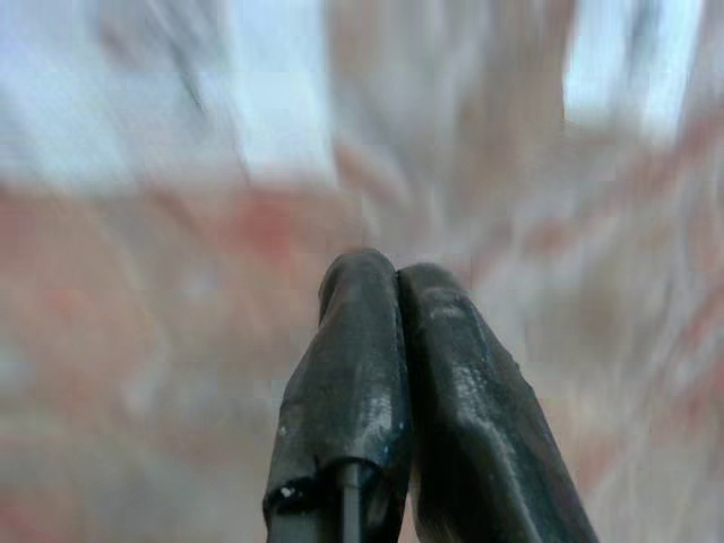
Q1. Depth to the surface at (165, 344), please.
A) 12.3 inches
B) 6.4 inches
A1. B

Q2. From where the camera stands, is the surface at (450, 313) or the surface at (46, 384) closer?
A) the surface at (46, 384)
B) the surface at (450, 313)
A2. B

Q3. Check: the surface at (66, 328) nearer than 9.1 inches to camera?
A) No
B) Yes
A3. B

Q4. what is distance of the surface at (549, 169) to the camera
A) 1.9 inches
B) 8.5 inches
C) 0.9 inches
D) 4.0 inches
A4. B

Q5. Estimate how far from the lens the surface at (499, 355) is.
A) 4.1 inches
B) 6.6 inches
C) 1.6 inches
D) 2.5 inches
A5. D

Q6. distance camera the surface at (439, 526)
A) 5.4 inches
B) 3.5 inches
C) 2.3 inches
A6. C

